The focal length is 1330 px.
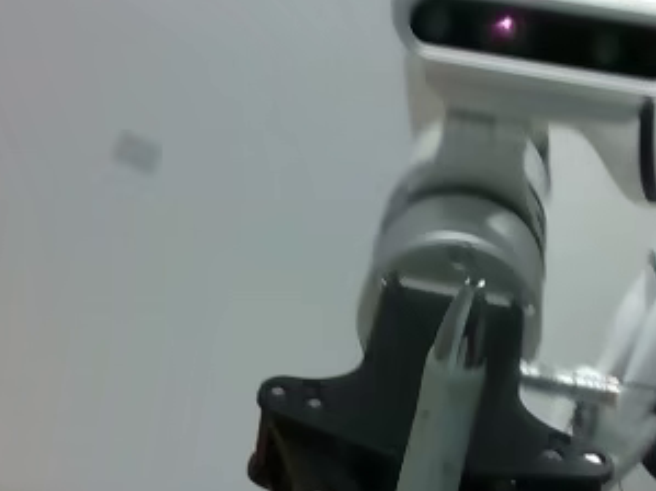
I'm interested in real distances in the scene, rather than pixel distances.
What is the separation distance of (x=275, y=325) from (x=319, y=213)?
0.08 metres

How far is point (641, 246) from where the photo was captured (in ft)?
7.82

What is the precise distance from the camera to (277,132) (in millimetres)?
866

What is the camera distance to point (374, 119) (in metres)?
0.86

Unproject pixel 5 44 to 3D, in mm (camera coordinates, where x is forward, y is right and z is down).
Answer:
(879, -213, -133)

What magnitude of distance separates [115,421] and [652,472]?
131.8cm

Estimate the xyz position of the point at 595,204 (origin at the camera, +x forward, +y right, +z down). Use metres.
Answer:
(2.452, 0.475, -0.071)

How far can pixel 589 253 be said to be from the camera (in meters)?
2.46

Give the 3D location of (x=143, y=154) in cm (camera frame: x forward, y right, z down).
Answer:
(87.2, -12.1, -6.0)

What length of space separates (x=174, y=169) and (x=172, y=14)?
0.331 feet

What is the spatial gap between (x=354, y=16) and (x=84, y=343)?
0.902 ft

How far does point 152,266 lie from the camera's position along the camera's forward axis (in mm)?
870

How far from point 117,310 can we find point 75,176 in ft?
0.30

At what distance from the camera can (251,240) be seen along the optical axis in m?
0.87

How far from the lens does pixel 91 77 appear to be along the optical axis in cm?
87.5

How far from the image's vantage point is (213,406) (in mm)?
865

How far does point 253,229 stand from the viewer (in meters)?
0.87

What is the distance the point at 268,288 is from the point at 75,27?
0.21m
